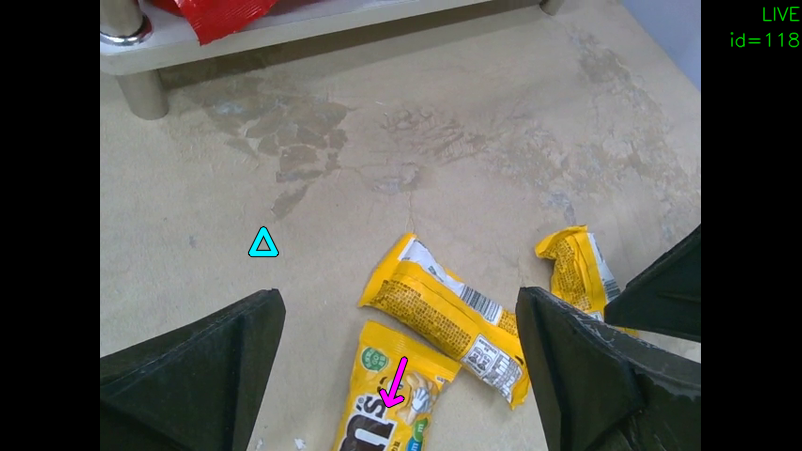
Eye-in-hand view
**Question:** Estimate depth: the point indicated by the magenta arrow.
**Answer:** The point indicated by the magenta arrow sits about 8.8 in away.

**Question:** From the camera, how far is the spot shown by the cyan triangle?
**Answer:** About 10.6 in from the camera.

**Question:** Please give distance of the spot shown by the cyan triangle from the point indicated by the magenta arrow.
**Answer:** It comes to 5.1 in.

